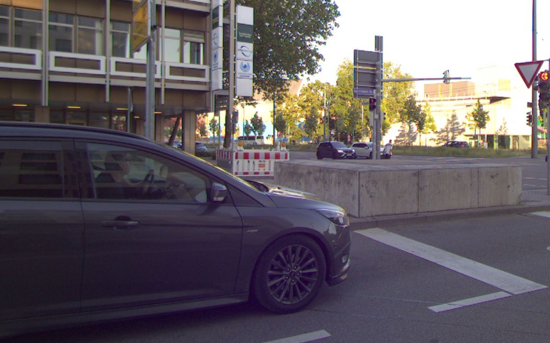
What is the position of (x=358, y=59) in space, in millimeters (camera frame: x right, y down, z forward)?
(4915, -6348, 27007)

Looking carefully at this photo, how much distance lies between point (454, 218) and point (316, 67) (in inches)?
1085

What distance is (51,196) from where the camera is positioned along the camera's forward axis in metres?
3.27

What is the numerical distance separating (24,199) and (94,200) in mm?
715

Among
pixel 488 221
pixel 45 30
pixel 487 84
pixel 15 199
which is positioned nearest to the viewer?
pixel 15 199

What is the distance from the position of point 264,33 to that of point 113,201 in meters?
33.6

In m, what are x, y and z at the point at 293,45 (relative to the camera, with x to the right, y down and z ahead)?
(1.35, -8.47, 32.50)

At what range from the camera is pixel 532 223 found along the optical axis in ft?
24.0

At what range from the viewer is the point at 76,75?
22742 mm

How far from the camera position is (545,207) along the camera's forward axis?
875cm

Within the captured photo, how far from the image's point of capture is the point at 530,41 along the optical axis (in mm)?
33472

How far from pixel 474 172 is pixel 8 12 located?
21.9 metres

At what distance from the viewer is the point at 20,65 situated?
2270 cm

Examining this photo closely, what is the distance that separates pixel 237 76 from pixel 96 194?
24357mm

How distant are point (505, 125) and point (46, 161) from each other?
80406 millimetres

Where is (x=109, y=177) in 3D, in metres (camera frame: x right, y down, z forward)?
(-1.43, 0.04, 4.43)

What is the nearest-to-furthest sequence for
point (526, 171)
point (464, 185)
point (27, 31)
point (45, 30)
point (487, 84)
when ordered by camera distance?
point (464, 185)
point (526, 171)
point (45, 30)
point (27, 31)
point (487, 84)

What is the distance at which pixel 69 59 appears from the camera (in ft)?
77.1

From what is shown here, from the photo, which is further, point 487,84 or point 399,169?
point 487,84

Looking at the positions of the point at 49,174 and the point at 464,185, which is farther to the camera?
the point at 464,185

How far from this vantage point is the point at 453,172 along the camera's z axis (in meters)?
8.35

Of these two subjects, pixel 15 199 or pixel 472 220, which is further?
pixel 472 220

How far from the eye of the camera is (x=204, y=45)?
86.1 feet
